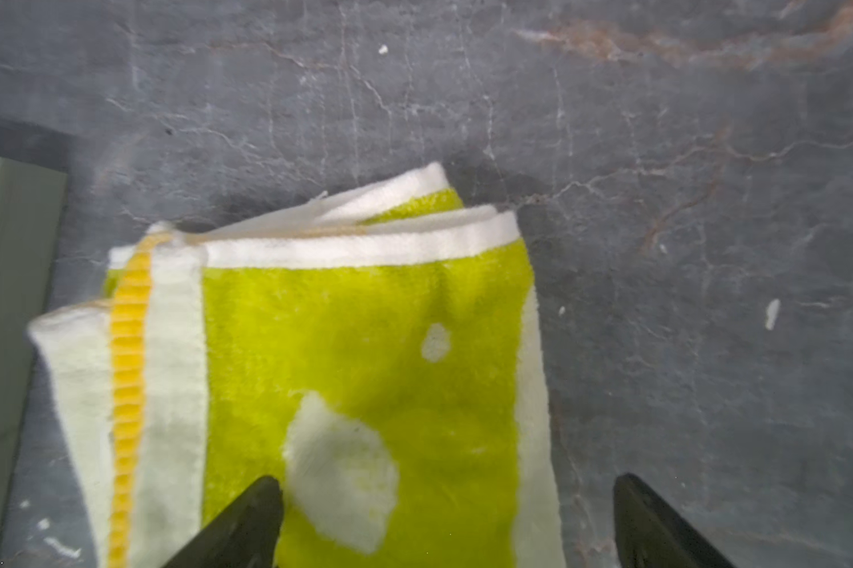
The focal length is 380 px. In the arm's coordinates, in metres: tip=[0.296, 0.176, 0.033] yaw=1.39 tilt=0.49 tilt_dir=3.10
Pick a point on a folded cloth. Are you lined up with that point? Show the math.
Folded cloth: pixel (364, 344)
Where the gripper would land: (454, 485)
Gap right in the picture ≈ -0.022 m
Gap up in the picture ≈ 0.033 m
Picture right, in the arm's axes = (cos(yaw), sin(yaw)) = (cos(1.39), sin(1.39)) = (0.180, 0.984)
Picture up, in the arm's axes = (-sin(yaw), cos(yaw)) = (-0.984, 0.180)
Move = gap right × picture right + gap up × picture up = -0.022 × (0.180, 0.984) + 0.033 × (-0.984, 0.180) = (-0.036, -0.016) m
Target = tip + move = (0.296, 0.176) + (-0.036, -0.016) = (0.260, 0.160) m
Distance to move = √((-0.036)² + (-0.016)²) = 0.039 m
Lined up (within 0.02 m)? 0.039 ≥ 0.02, so no
